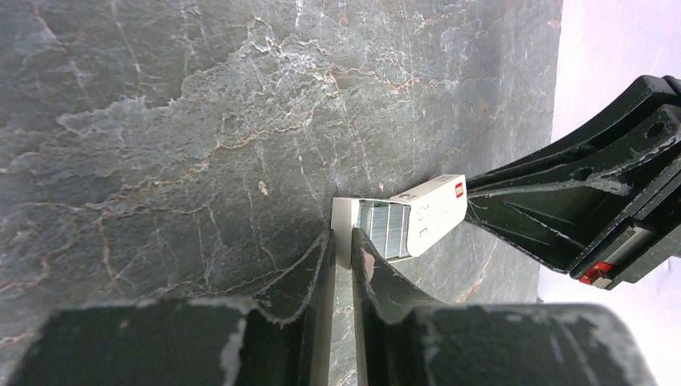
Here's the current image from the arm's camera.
Input: does the spot at (611, 21) sit closer to the lens than the spot at (434, 68) does
Options: Yes | No
Output: No
Input: For this image, determine the depth of the spot at (633, 194).
Options: 0.162 m | 0.251 m
Output: 0.162 m
Input: Find the depth of the spot at (578, 185).
Options: 0.171 m | 0.098 m | 0.298 m
Output: 0.171 m
Input: What's the camera depth reading for the spot at (611, 262)?
Options: 0.059 m | 0.185 m | 0.104 m | 0.328 m
Output: 0.185 m
Input: What depth would a depth sensor at the camera report for the spot at (421, 267)?
Options: 0.222 m | 0.112 m
Output: 0.222 m
Input: So how far is the spot at (413, 213) from the spot at (611, 21)?
Options: 0.116 m | 0.470 m | 0.185 m | 0.295 m
Output: 0.470 m
